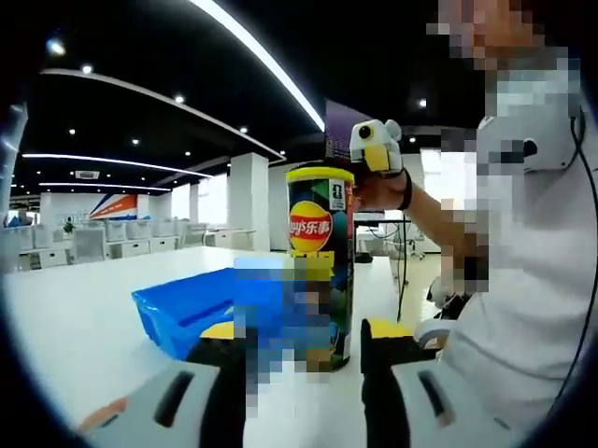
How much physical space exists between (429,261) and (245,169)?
4.573 m

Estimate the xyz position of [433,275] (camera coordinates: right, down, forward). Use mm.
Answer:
(2039, 775, 2604)

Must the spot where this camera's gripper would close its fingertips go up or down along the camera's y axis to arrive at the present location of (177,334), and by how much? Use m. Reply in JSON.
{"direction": "down", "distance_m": 0.045}

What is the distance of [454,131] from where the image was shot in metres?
2.945

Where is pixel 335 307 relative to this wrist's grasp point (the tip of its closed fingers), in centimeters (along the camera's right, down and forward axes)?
(3.1, 2.4, 4.6)

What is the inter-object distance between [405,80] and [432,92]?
1.844 feet

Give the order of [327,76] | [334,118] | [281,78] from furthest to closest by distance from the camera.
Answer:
1. [327,76]
2. [281,78]
3. [334,118]

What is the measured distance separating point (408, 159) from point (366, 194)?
4.741 metres

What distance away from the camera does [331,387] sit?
0.150 m

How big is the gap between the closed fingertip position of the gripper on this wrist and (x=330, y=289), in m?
0.049

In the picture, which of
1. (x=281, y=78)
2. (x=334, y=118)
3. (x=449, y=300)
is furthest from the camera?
(x=281, y=78)

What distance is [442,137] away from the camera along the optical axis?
3314 millimetres

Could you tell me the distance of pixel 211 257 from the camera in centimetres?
87.0

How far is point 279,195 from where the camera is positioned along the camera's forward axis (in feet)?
17.555

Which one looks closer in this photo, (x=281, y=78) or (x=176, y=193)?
(x=281, y=78)

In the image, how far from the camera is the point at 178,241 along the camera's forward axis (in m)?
2.309

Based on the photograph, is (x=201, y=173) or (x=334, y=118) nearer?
(x=334, y=118)

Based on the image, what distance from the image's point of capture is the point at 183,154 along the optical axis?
4.114m

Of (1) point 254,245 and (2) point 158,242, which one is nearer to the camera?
(2) point 158,242

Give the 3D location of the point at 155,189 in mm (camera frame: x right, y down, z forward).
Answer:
(-5017, -1285, 5081)

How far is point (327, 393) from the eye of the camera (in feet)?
0.467

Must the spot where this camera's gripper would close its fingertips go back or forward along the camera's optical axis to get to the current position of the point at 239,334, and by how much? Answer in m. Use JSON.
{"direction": "back", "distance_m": 0.038}

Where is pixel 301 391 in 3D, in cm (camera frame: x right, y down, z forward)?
(-0.4, 16.5, 14.7)

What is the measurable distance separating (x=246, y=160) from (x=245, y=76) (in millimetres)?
2462

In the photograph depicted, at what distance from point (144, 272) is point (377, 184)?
747 millimetres

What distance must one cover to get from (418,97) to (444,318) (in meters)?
3.261

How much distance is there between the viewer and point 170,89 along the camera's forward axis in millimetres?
1805
